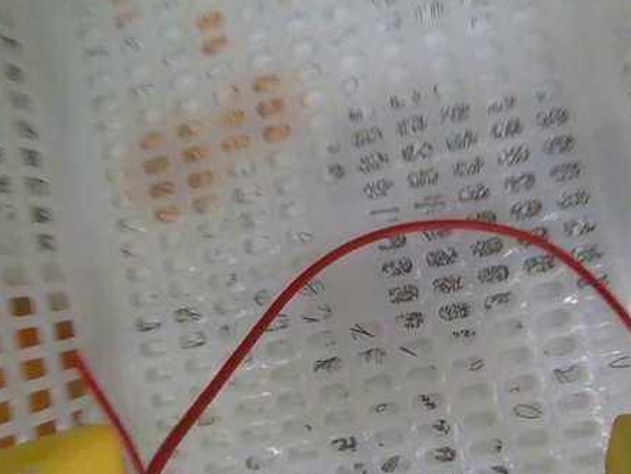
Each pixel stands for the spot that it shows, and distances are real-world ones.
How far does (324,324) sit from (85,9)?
0.151m

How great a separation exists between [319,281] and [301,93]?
6.8cm

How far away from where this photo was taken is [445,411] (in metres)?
0.188

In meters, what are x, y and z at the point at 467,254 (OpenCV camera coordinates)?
(0.052, 0.006, 0.188)

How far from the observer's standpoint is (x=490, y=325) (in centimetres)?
18.6

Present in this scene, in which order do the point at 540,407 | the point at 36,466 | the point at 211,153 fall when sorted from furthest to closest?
the point at 211,153 > the point at 540,407 > the point at 36,466

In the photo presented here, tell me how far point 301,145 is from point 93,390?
0.114 m

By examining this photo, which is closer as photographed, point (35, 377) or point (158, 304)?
point (35, 377)

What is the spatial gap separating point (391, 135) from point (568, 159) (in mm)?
61

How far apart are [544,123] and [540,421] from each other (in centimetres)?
10.1

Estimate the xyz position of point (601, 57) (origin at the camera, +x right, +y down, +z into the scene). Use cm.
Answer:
(9.4, -5.9, 17.7)

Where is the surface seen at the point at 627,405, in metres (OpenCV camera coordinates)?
(0.103, 0.056, 0.175)

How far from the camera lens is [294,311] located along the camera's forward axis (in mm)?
200

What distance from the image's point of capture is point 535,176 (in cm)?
18.4

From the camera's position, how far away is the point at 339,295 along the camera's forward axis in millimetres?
197

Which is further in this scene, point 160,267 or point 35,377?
point 160,267

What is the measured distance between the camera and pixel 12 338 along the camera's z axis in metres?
0.183

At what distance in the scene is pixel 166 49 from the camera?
0.698 ft

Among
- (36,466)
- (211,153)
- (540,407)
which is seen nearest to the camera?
(36,466)

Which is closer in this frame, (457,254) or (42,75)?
(457,254)

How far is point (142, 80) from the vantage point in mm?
214

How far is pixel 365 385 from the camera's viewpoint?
19.4 centimetres

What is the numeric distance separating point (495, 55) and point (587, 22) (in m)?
0.031
